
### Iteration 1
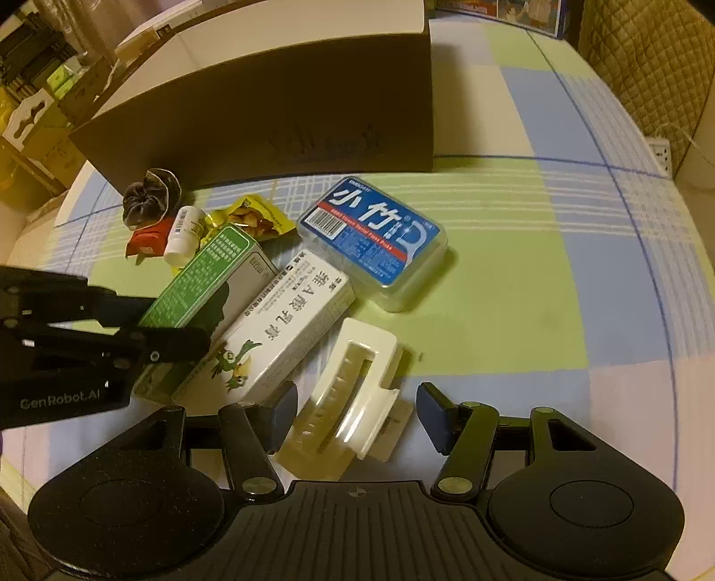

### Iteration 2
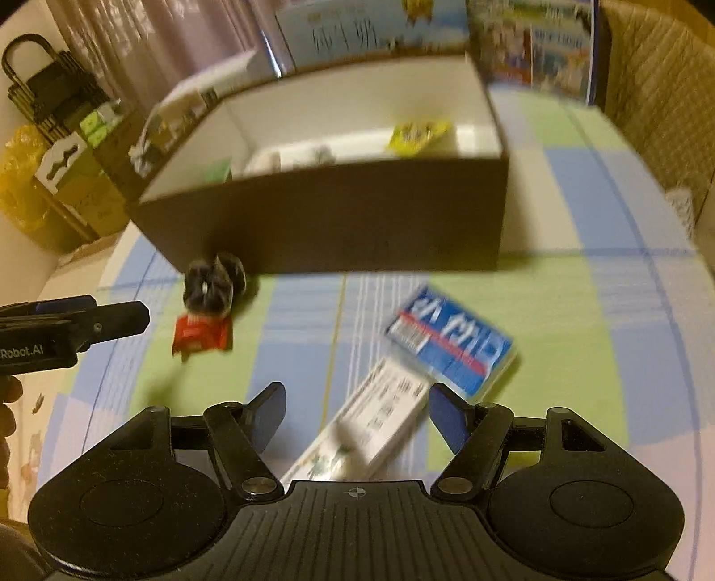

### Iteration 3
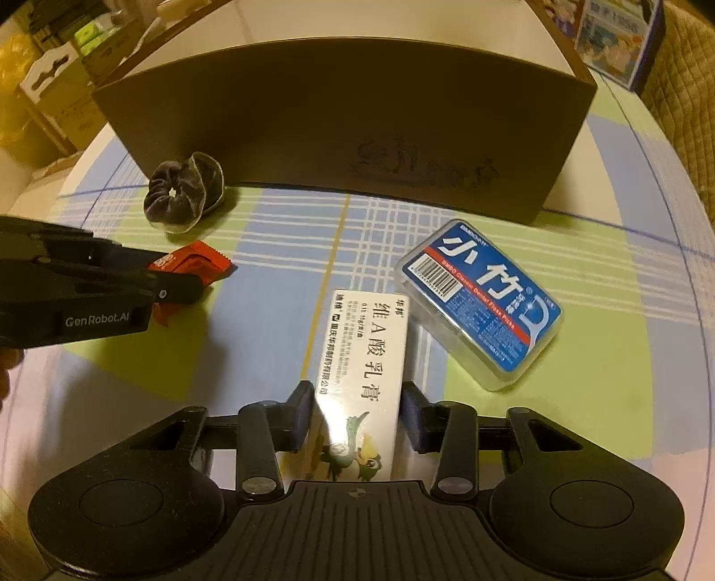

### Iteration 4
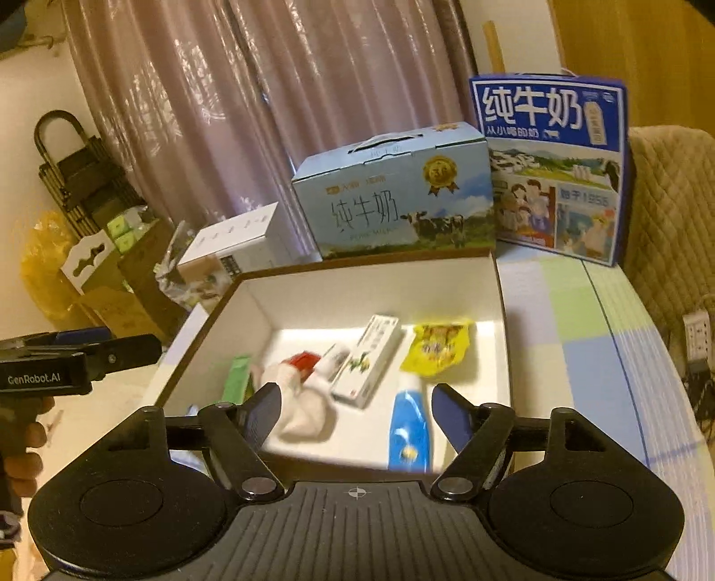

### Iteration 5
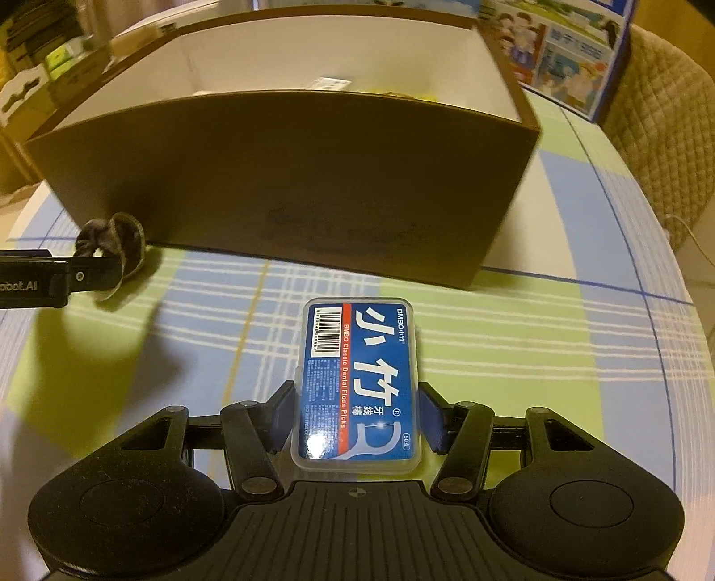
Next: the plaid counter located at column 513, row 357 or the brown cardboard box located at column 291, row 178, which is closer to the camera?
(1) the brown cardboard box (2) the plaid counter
1
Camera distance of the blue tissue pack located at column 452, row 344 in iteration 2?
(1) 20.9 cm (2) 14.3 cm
1
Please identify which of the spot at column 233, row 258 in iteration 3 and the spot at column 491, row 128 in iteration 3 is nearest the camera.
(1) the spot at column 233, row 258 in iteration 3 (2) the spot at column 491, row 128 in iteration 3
2
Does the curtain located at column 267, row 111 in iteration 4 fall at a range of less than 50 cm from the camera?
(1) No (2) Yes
1
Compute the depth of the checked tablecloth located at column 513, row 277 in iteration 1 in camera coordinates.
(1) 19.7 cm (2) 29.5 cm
1
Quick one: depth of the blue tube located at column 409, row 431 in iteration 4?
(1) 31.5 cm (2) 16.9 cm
1
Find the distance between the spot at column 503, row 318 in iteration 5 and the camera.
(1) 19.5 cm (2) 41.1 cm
1
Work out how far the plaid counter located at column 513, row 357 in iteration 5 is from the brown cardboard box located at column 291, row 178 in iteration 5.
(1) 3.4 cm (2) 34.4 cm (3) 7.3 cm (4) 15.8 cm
4
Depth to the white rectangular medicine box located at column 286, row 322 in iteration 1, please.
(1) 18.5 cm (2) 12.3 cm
1
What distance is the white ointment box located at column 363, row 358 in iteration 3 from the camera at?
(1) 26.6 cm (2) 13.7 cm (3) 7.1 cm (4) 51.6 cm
2
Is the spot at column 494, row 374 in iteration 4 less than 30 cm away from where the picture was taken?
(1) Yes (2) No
2
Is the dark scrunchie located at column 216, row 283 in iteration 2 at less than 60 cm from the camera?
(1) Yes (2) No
1
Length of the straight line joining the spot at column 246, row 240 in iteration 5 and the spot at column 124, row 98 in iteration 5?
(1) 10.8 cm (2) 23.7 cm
2
